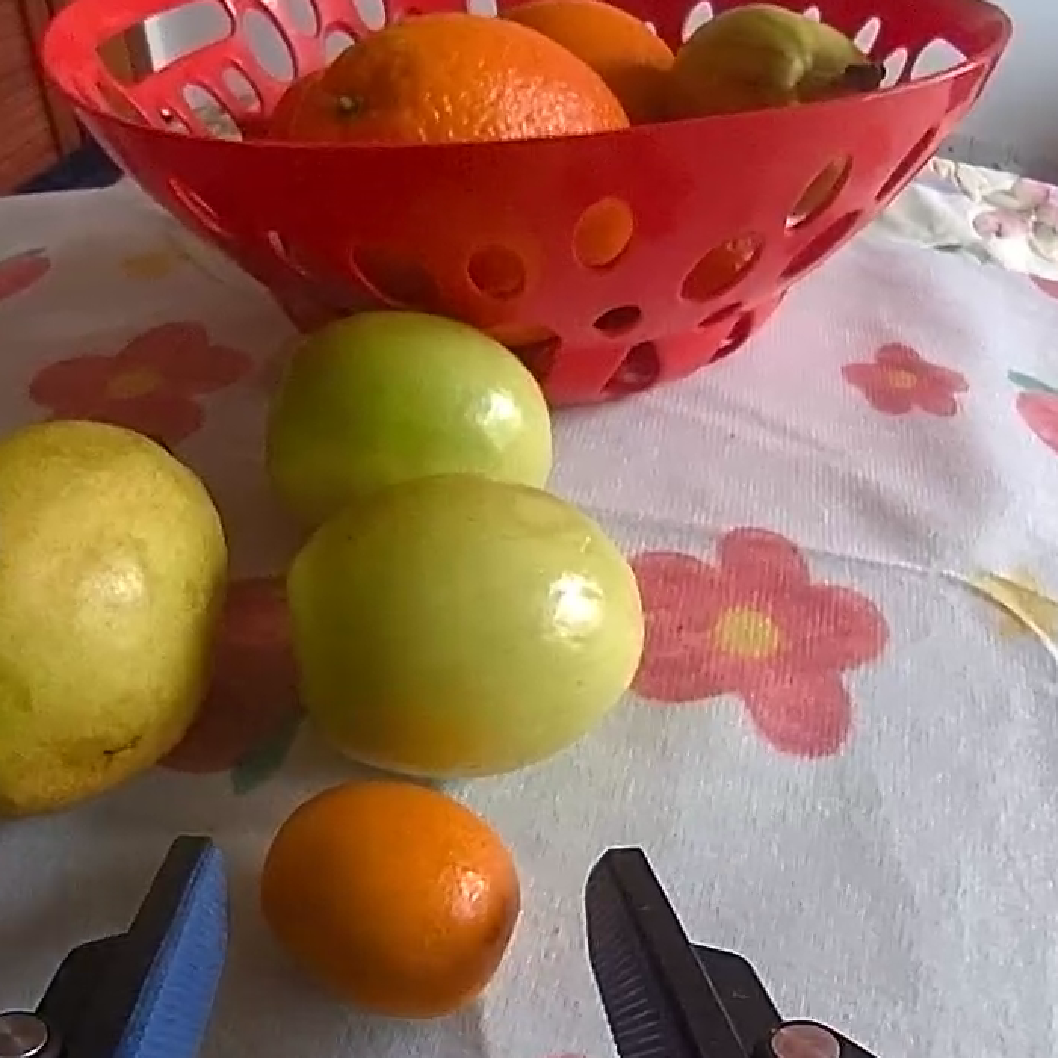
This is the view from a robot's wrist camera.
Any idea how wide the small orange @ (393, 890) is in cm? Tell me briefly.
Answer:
Just about 3.4cm.
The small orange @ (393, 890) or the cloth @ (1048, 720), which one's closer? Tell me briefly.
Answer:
Should be the small orange.
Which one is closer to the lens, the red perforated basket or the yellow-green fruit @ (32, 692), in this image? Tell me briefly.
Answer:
The yellow-green fruit.
